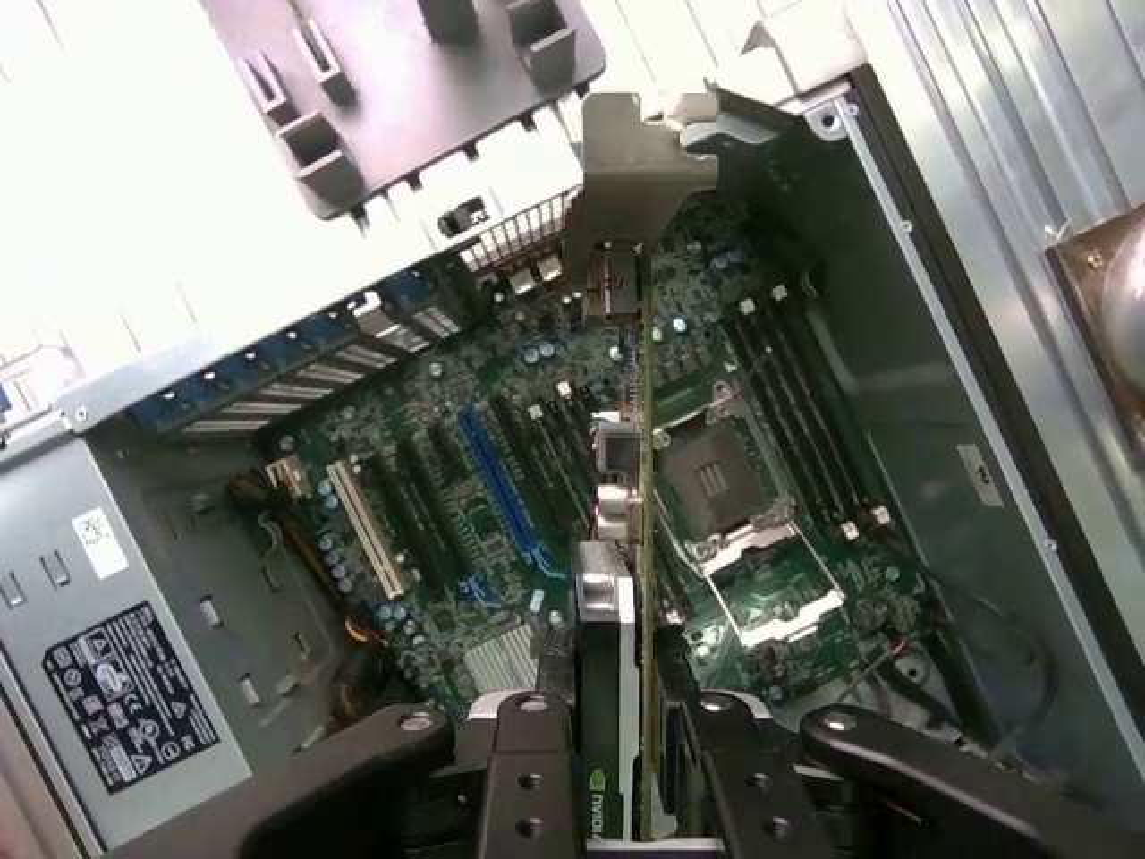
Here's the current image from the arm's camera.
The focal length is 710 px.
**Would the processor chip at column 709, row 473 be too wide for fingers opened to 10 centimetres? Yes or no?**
No.

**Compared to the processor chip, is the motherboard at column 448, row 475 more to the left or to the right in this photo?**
Left.

